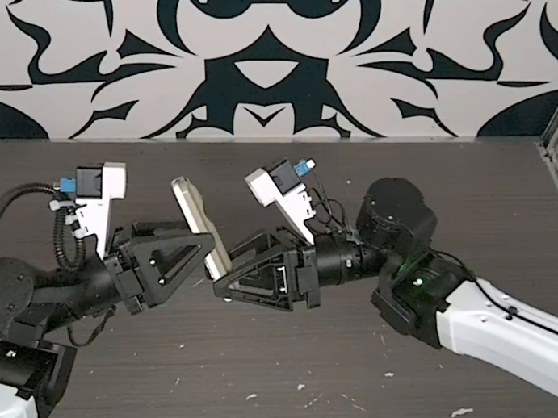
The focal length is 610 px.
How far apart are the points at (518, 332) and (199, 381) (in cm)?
51.4
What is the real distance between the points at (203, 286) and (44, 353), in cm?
45.4
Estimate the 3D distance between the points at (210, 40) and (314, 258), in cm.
62.2
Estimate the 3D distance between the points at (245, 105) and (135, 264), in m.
0.69
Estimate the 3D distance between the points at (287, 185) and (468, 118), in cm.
76.8
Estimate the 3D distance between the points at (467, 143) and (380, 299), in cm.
75.0
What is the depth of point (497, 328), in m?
0.55
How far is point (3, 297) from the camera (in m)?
0.52
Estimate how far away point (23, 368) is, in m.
0.57
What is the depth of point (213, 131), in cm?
126.4
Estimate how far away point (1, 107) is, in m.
1.21
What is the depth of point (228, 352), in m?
0.95
